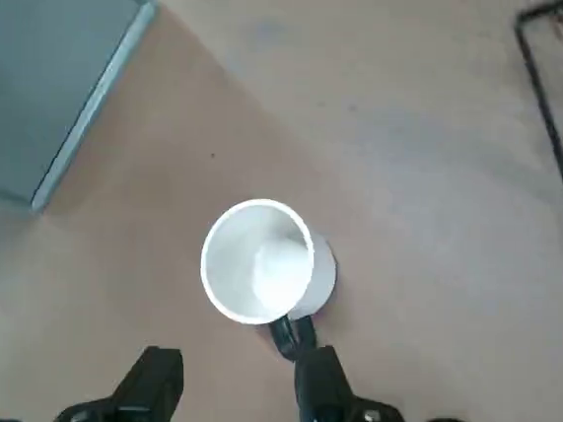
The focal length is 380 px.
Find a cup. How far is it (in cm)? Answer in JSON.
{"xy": [267, 266], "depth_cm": 37.5}
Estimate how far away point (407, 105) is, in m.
0.353
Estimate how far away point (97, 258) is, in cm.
47.8
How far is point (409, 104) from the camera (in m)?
0.353
